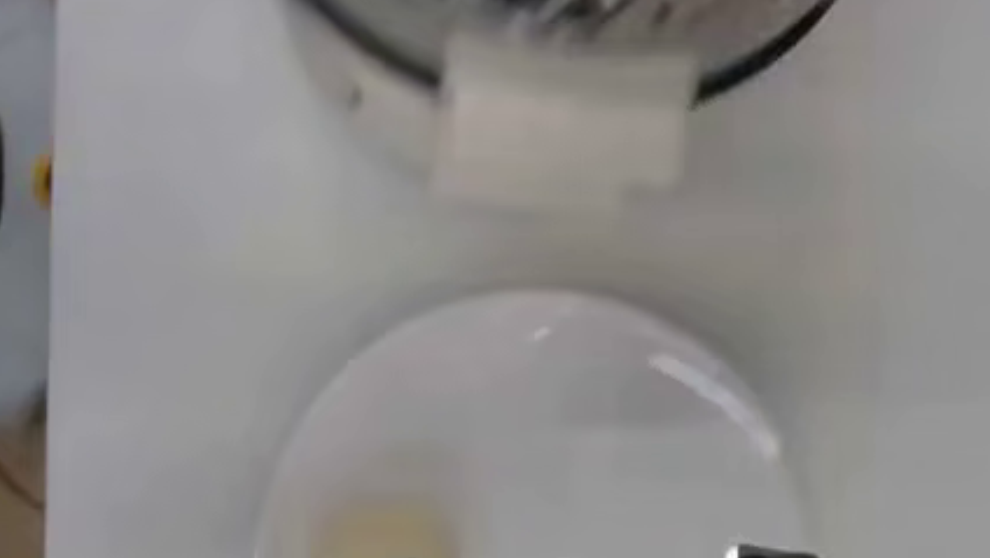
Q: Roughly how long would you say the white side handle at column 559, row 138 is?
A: 9.2 cm or so.
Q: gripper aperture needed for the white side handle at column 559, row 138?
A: About 5.5 cm, judging by the image.
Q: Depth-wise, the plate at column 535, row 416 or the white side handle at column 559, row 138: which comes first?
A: The white side handle is the nearer one.
